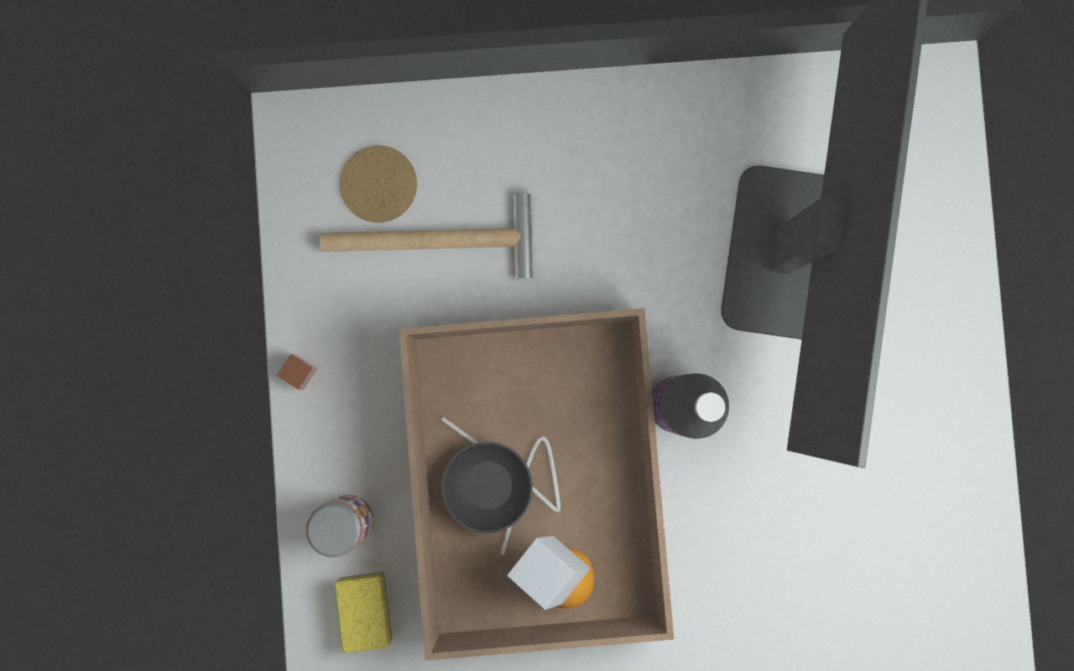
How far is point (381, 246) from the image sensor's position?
1.530 metres

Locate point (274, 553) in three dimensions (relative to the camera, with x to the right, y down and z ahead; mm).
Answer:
(-496, 414, 2222)

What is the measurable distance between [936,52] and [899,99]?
1.641ft

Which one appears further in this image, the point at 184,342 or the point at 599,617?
the point at 184,342

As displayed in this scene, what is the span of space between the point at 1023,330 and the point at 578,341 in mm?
1116

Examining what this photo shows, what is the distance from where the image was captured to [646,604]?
1525 mm

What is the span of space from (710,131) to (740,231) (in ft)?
0.463

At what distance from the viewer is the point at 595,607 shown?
1525mm

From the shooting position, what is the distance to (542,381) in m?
1.540

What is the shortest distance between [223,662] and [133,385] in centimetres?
55.1

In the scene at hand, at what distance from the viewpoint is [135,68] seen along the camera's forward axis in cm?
226.9

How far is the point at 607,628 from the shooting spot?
1465 millimetres

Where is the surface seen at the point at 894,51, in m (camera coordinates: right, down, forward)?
(0.356, -0.283, 1.168)

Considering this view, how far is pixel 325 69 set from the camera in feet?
4.848

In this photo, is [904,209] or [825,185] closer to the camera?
[825,185]

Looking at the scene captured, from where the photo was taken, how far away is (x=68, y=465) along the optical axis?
223.1 centimetres

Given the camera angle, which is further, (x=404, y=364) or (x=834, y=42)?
(x=834, y=42)
